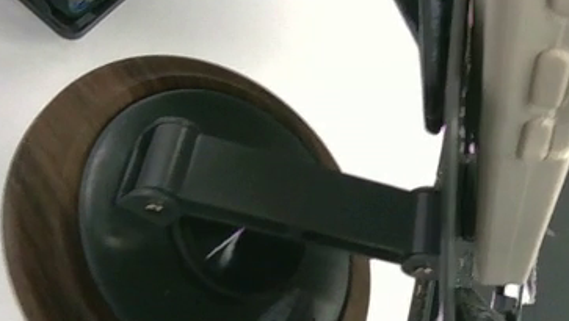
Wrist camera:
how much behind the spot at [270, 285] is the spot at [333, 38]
By about 0.301 m.
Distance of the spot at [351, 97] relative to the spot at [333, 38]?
Roughly 0.041 m.
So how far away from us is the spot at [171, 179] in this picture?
I'd say 0.135 m.
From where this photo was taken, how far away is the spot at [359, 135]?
It's about 0.437 m away.
